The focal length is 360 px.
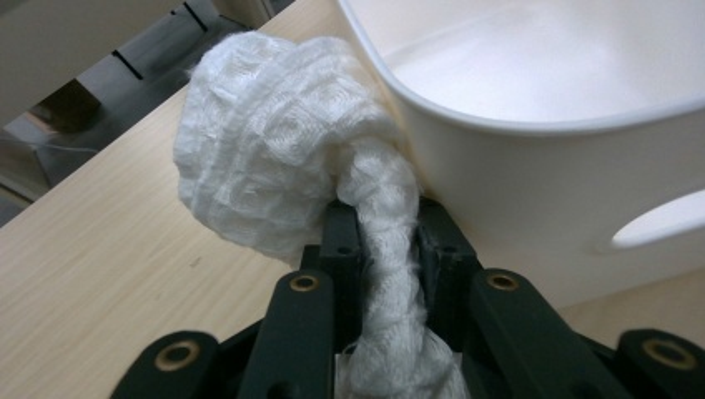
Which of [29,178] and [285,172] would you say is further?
[29,178]

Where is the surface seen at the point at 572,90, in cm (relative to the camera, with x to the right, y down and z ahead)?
(15.1, -7.4, 24.3)

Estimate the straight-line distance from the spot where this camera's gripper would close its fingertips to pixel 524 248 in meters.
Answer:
0.045

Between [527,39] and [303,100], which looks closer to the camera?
[303,100]

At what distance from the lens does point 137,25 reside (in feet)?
4.529

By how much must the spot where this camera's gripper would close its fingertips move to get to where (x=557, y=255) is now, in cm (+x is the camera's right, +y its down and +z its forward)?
(5.6, 1.2, 0.3)

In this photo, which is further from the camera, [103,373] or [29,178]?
[29,178]

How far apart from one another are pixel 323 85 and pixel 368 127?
0.052ft

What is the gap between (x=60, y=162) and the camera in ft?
4.866

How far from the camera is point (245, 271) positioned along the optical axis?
0.771ft

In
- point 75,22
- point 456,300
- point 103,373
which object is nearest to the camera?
point 456,300

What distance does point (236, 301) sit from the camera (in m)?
0.224

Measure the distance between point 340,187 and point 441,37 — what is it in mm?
263

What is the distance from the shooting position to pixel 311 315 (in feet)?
0.205

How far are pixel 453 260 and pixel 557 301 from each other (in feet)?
0.407

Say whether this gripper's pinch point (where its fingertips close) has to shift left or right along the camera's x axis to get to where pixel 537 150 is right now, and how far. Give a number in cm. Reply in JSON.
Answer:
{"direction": "right", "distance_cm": 2.6}

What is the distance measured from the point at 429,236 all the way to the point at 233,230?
56 millimetres

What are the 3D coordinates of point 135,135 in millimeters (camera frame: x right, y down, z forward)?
(-218, -64, 361)

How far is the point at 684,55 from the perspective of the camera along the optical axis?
0.692ft

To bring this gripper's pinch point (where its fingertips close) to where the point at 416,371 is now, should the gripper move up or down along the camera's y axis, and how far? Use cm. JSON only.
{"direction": "down", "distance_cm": 2.9}

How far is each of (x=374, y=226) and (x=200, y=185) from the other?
0.156 feet

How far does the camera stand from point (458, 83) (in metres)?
0.268

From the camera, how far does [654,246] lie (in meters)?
0.140

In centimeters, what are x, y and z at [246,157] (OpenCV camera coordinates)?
(-2.6, -1.0, 9.0)

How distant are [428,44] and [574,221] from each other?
24.0cm

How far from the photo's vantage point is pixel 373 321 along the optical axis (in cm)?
7.9

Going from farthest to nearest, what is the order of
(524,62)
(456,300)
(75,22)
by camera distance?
1. (75,22)
2. (524,62)
3. (456,300)
